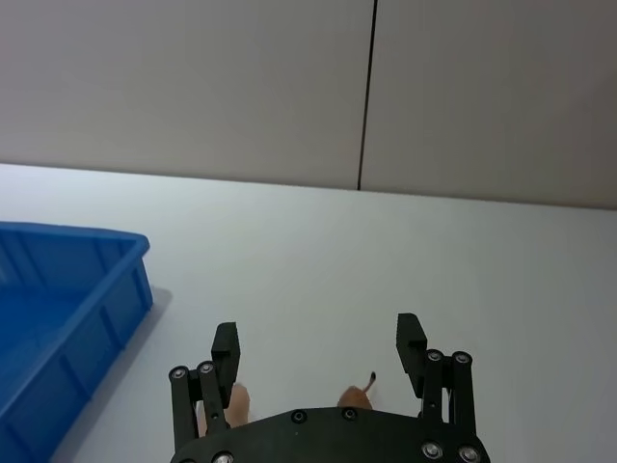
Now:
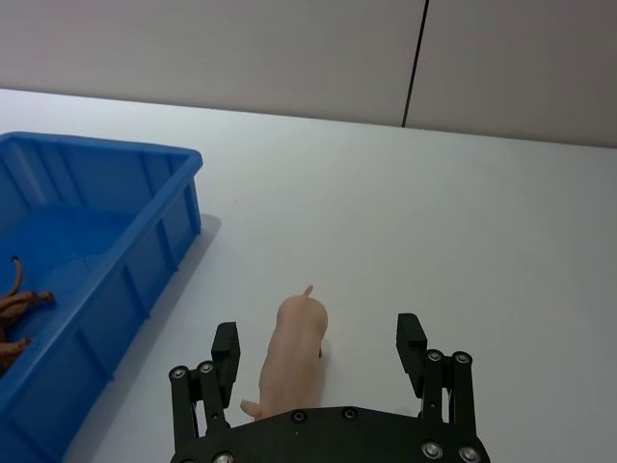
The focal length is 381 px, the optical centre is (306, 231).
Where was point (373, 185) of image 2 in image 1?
[319, 251]
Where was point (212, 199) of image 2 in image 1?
[167, 271]
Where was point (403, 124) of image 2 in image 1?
[358, 186]
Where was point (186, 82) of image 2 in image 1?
[152, 153]
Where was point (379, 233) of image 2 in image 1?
[319, 301]
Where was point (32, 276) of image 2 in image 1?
out of view
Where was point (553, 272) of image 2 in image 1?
[478, 333]
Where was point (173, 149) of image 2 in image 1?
[122, 235]
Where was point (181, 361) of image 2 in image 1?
[119, 441]
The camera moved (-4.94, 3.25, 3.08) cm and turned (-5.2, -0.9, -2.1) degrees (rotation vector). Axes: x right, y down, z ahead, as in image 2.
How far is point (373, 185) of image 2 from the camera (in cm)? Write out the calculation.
Same point in image 1: (319, 251)
Lens distortion: small
Corrected for the turn = (319, 251) rotated by (5.2, 0.9, 2.1) degrees = (325, 217)
Parallax in x = 325 - 373 = -48 px
Pixels from centre = 325 - 306 = 19 px
Depth = (focal length * move right - pixels from centre * move ahead) / parallax = (381 * (-4.94) - 19 * 3.08) / (-48) = (-1882.14 - 58.52) / (-48) = -1940.66 / (-48) = 40.4 cm
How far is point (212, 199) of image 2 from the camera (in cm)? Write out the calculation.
Same point in image 1: (167, 271)
Lens distortion: small
Corrected for the turn = (167, 271) rotated by (5.2, 0.9, 2.1) degrees = (174, 231)
Parallax in x = 174 - 212 = -38 px
Pixels from centre = 174 - 306 = -132 px
Depth = (focal length * move right - pixels from centre * move ahead) / parallax = (381 * (-4.94) - (-132) * 3.08) / (-38) = (-1882.14 - (-406.56)) / (-38) = -1475.58 / (-38) = 38.8 cm
